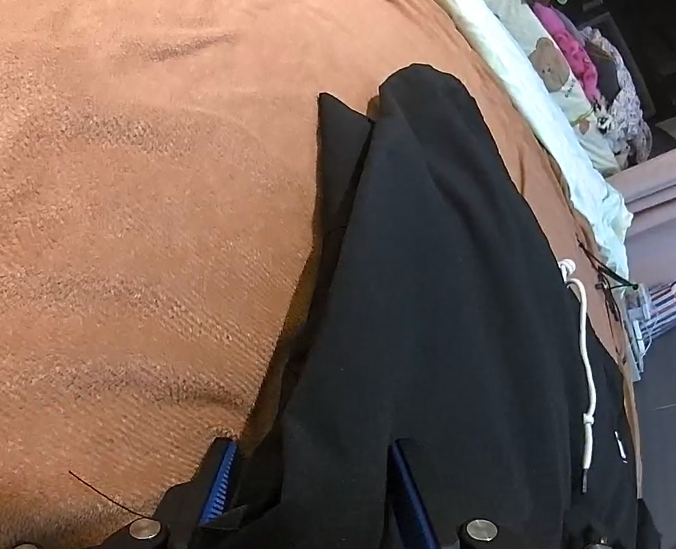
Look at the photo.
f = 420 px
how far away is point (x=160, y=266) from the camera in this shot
approx. 0.116 metres
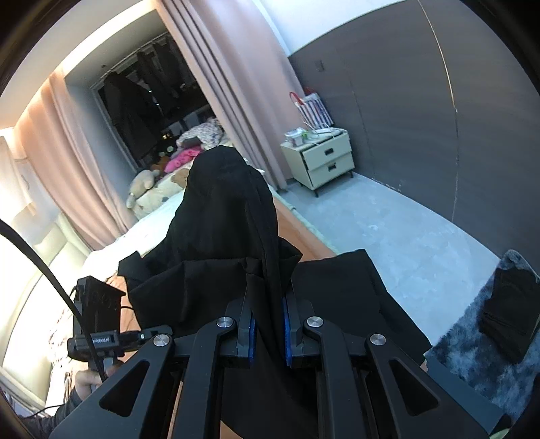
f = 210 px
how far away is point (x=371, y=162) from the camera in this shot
approx. 1.372 metres
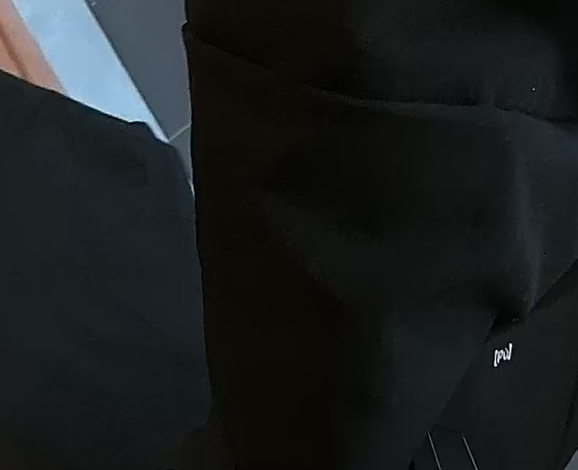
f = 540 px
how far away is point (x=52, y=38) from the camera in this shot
approx. 0.971 metres
